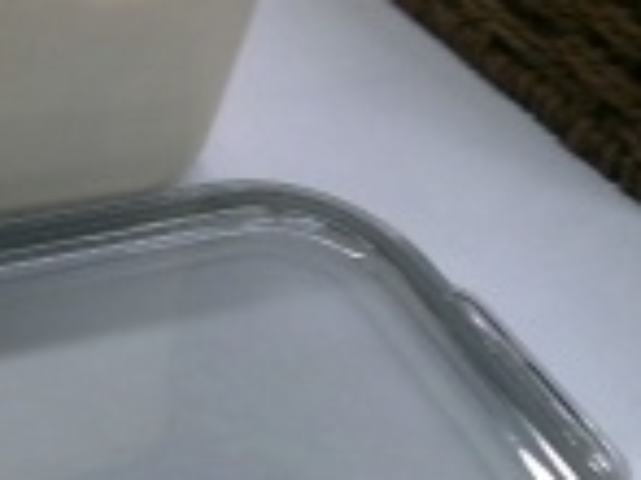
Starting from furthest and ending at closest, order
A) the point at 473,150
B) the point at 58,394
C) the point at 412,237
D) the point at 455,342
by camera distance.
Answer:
the point at 473,150 > the point at 412,237 > the point at 455,342 > the point at 58,394

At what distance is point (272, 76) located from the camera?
22.6 centimetres

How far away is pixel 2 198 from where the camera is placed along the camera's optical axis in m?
0.156

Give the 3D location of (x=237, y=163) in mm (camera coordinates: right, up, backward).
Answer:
(-18, 16, -196)

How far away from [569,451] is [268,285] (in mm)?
54

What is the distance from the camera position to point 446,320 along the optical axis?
0.176m

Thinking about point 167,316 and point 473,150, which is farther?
point 473,150

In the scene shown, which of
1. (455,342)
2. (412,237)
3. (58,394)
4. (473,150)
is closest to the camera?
(58,394)

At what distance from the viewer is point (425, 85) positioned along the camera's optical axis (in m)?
0.241

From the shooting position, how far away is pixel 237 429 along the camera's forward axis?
0.145 m

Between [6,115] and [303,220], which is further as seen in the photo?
[303,220]

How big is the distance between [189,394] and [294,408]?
1.7 cm

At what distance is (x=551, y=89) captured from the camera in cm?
23.6

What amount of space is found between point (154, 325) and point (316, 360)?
1.06 inches

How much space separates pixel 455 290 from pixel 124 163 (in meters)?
0.065

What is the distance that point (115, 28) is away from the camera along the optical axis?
14.2 cm

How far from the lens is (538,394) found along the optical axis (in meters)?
0.170

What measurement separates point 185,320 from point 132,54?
0.045m

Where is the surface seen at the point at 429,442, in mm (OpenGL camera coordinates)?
(16, -31, -154)

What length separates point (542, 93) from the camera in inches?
9.31

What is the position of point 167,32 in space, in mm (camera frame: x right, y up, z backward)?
(-24, 33, -149)

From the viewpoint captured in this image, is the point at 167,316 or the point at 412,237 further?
the point at 412,237
